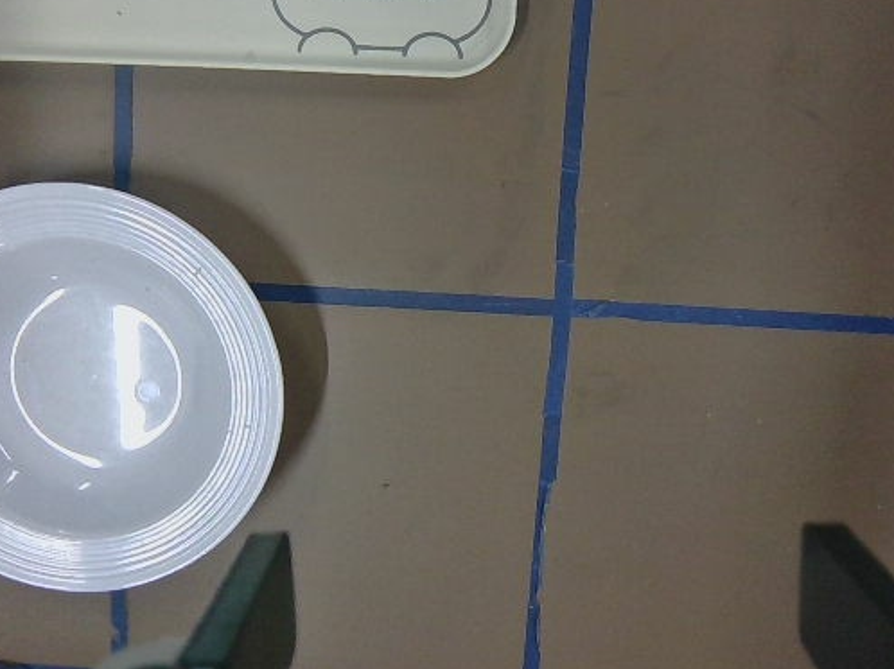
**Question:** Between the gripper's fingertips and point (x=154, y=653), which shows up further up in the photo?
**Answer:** the gripper's fingertips

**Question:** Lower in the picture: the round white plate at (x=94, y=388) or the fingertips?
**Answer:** the fingertips

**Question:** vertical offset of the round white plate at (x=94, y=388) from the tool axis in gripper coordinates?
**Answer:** 56 mm down

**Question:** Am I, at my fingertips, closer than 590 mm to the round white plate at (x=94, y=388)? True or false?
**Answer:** true

